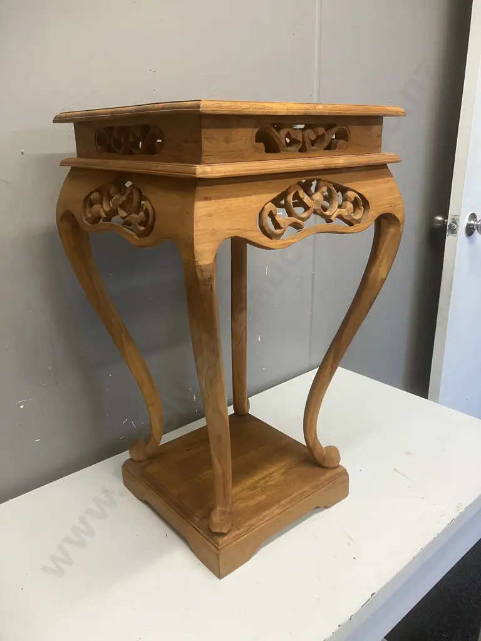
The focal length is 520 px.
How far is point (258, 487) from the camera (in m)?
0.90
